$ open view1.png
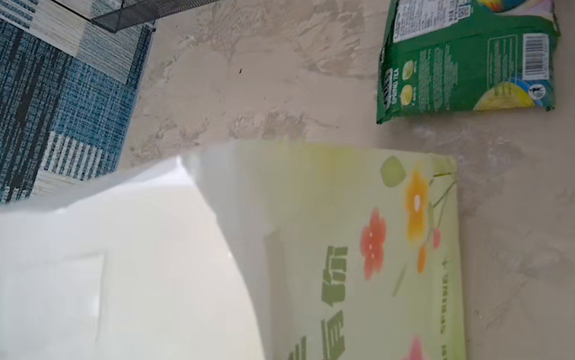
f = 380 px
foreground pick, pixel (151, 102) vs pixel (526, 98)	pixel (526, 98)
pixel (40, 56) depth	27.0 inches
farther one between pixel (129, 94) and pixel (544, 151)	pixel (129, 94)
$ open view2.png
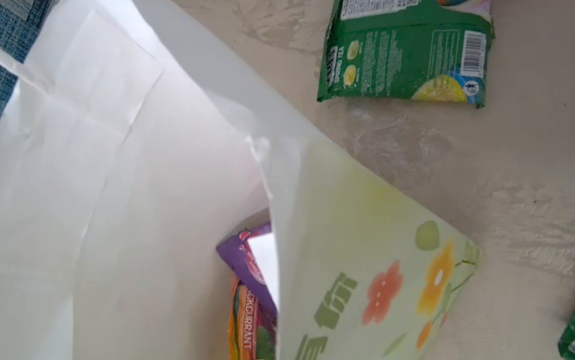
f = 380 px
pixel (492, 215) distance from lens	12.2 inches
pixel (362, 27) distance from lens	14.4 inches
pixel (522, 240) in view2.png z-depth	11.8 inches
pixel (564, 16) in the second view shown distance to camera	12.9 inches
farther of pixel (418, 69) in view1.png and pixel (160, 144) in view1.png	pixel (160, 144) in view1.png
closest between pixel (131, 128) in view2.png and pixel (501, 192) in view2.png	pixel (131, 128) in view2.png
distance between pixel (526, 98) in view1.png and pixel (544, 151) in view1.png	1.7 inches
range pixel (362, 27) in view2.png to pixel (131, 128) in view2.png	10.3 inches
